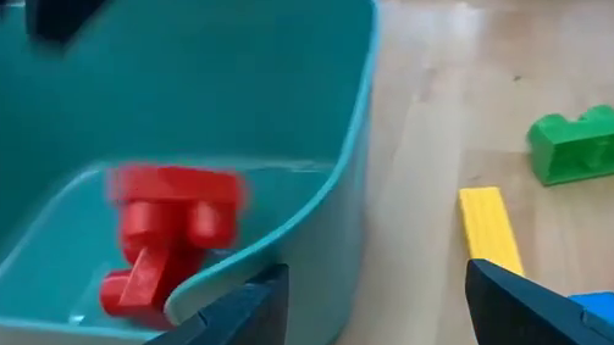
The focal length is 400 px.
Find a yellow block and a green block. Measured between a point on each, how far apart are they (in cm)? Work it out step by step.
Yellow block: pixel (486, 220), depth ≈ 22.2 cm
Green block: pixel (595, 146), depth ≈ 23.4 cm
Gap across the image ≈ 8.2 cm
Depth gap = 23.4 - 22.2 = 1.2 cm
Straight-line distance = √(gap across the image² + depth gap²) = √(8.2² + 1.2²) = 8.3 cm
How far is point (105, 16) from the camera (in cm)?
23.5
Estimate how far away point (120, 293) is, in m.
0.200
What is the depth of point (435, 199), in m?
0.254
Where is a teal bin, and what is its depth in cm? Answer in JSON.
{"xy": [209, 81], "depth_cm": 25.1}
